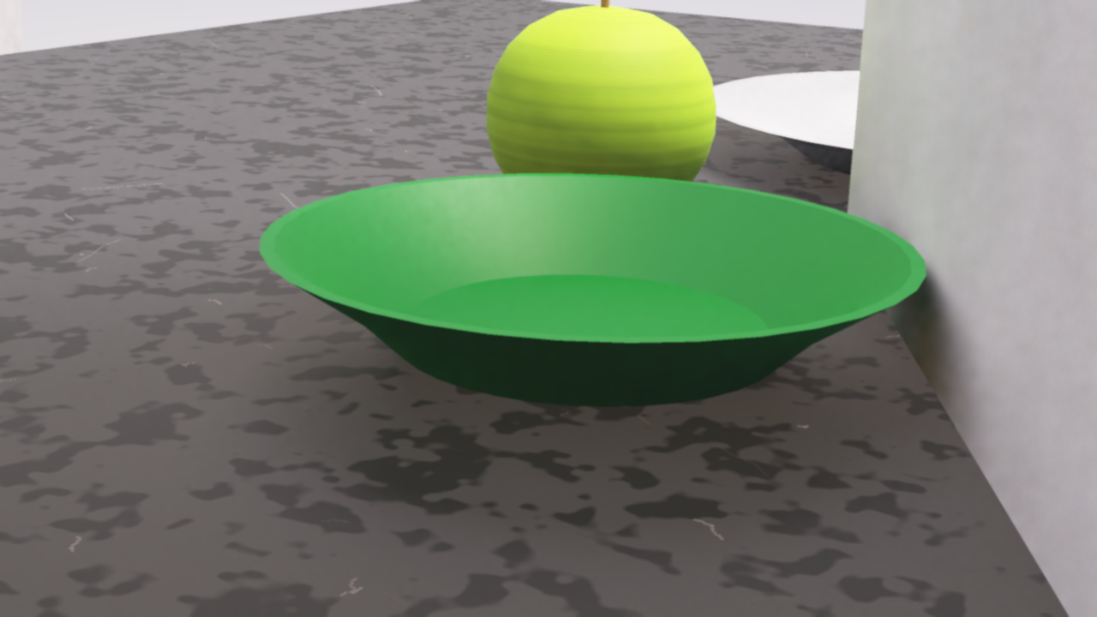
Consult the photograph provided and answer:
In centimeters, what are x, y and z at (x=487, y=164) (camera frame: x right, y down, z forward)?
(-2.0, -4.8, 53.2)

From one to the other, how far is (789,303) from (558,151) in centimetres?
9.6

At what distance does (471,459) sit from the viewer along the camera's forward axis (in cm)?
28.4

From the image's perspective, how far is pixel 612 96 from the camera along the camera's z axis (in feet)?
1.39

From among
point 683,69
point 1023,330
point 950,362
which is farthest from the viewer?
point 683,69

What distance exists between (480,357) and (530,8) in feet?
2.37

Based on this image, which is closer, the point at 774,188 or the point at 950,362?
the point at 950,362

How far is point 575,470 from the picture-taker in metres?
0.28

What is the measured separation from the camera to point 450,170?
1.710ft

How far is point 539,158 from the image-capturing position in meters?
0.43

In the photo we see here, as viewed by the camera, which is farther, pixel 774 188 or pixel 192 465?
pixel 774 188

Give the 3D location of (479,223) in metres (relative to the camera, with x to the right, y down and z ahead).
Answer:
(-0.017, -0.021, 0.395)

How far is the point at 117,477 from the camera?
27.2 cm

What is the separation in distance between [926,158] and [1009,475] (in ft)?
0.31

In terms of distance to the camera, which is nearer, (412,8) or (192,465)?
(192,465)

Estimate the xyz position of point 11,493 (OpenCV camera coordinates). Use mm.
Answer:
(-88, 30, 264)

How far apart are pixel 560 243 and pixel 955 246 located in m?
0.11

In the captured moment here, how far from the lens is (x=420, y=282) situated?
370 millimetres

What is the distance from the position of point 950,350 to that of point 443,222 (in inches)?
5.22

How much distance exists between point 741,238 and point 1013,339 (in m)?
0.12

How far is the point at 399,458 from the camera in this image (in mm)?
284

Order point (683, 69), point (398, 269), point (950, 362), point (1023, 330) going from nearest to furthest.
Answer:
point (1023, 330) → point (950, 362) → point (398, 269) → point (683, 69)

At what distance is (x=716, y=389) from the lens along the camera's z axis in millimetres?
315
